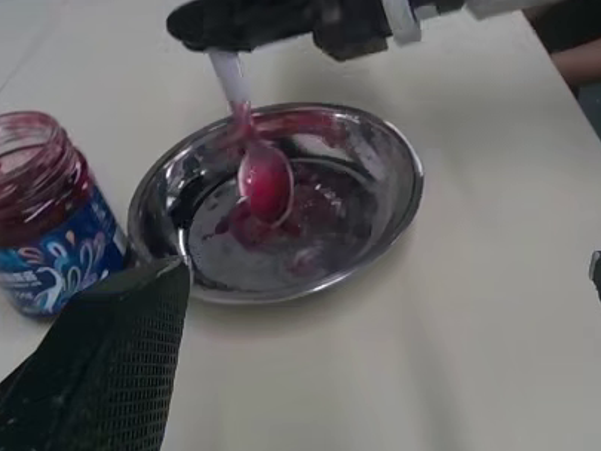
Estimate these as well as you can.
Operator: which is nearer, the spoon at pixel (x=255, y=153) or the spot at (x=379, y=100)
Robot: the spoon at pixel (x=255, y=153)
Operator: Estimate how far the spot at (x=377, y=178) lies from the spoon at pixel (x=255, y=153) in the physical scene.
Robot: 0.062 metres
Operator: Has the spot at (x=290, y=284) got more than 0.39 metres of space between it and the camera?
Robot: no
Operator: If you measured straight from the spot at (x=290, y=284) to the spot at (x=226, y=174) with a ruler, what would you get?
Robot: 0.090 metres
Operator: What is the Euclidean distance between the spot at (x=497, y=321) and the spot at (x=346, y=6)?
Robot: 0.150 metres
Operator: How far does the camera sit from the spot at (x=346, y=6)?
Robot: 0.256 metres
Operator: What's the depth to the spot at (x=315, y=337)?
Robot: 0.244 metres
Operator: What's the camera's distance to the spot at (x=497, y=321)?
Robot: 0.233 metres
